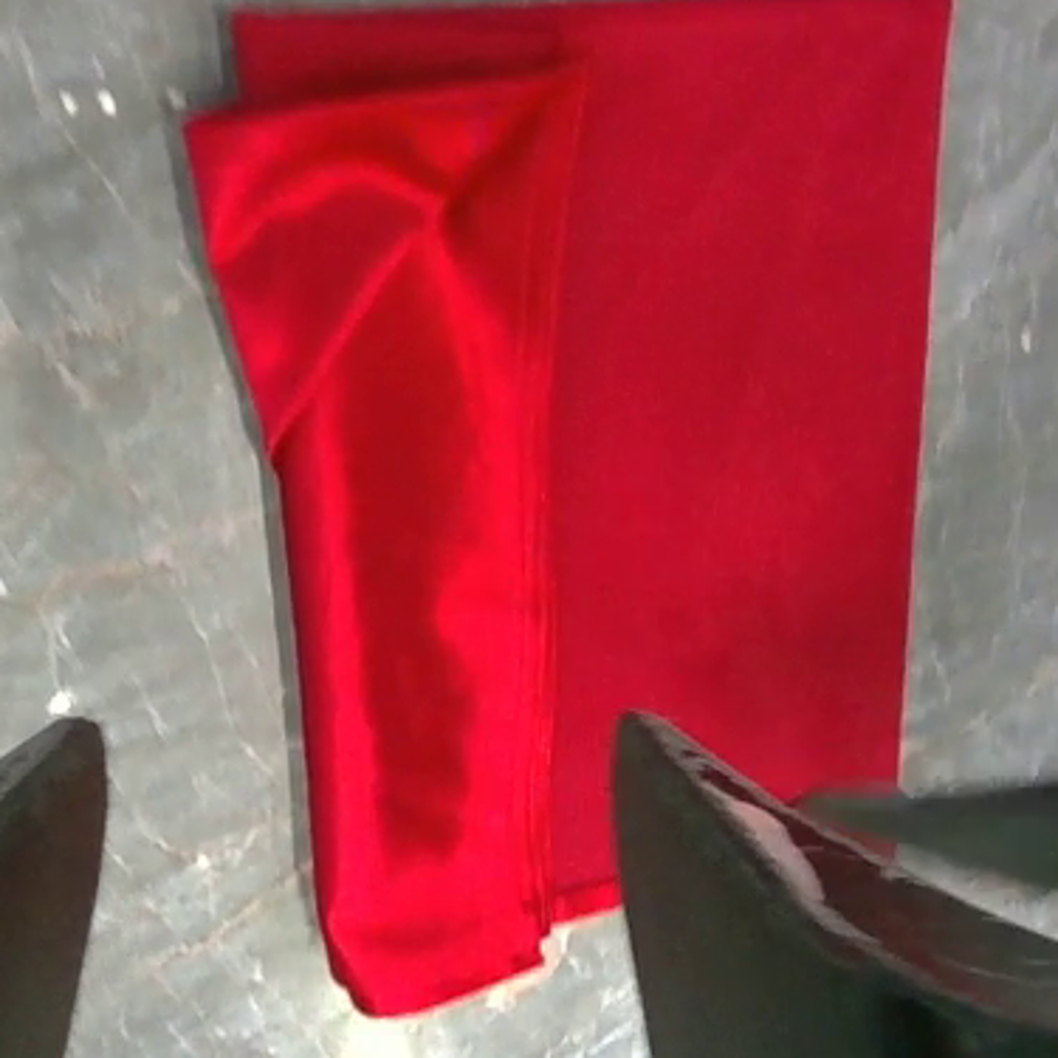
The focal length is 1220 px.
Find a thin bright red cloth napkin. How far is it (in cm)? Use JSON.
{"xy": [571, 210], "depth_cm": 27.2}
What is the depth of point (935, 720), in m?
0.368
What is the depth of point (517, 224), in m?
0.267
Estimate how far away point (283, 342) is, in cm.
25.8
